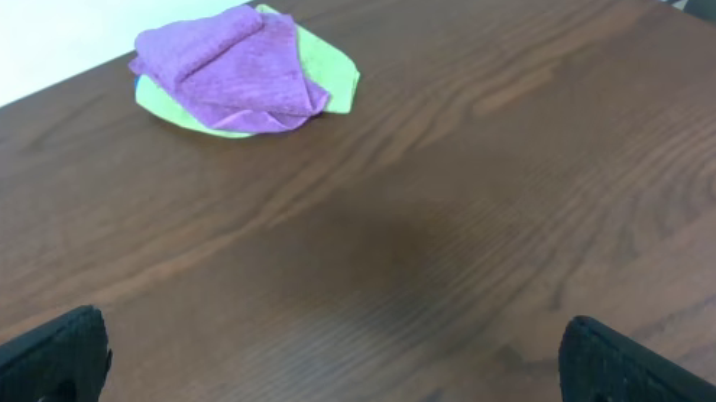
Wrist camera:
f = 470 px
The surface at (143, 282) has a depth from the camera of 38.7 cm.
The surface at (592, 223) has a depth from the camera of 38.3 cm.
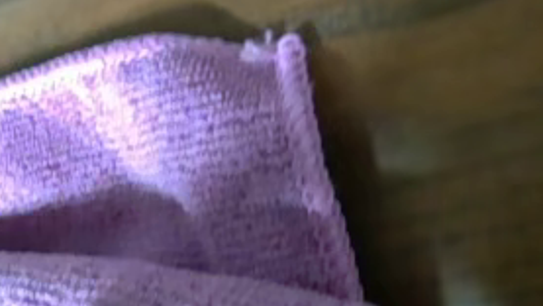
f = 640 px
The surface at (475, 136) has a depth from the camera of 9.3 cm.
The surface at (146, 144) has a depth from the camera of 12.0 cm.
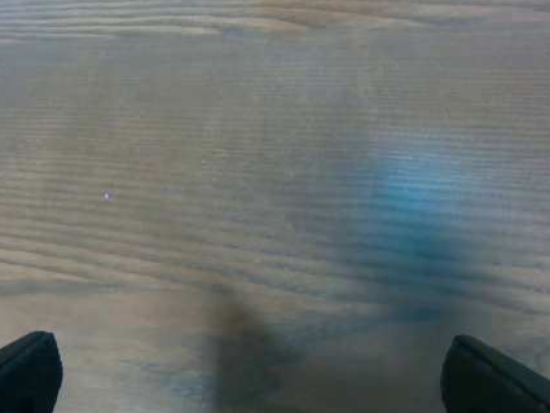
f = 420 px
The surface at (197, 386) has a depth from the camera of 17.2 cm.
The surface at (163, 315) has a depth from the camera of 18.9 cm.
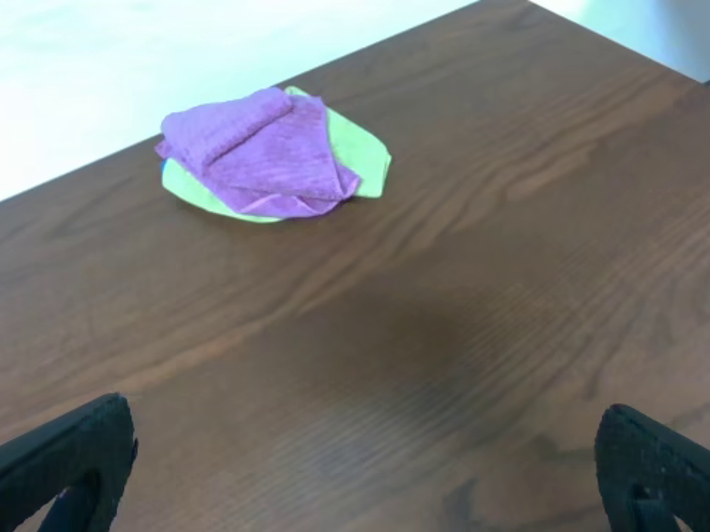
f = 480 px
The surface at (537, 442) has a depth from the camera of 31.9 cm.
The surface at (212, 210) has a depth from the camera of 48.3 cm.
